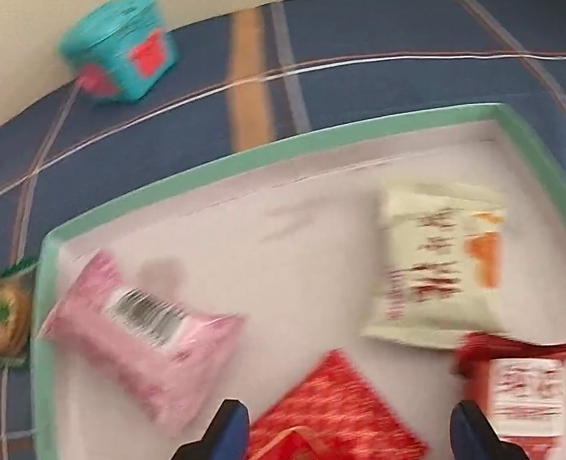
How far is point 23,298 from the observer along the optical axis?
22.8cm

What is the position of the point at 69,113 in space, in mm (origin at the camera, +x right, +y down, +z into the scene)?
(-233, -136, 367)

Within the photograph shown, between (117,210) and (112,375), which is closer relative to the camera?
(112,375)

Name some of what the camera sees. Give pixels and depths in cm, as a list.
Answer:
- cream packet (437,271): 16.3 cm
- red-and-white packet (519,391): 12.1 cm
- pink packet (145,334): 16.0 cm

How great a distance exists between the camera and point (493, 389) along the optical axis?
0.411ft

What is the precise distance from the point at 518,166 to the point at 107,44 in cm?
32.1

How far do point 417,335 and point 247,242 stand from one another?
4.19 inches

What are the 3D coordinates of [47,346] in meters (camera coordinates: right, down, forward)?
(-0.141, 0.058, 0.190)

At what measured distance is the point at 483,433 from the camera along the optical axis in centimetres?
7.6

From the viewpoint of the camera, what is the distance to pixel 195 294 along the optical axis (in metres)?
0.207

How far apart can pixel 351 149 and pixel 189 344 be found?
0.458 ft

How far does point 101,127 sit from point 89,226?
14.1 cm

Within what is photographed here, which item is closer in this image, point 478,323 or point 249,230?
point 478,323

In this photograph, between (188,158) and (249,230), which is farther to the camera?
(188,158)

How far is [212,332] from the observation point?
0.546 ft

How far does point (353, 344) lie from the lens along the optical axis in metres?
0.174

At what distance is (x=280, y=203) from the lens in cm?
22.8

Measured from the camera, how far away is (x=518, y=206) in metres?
0.195
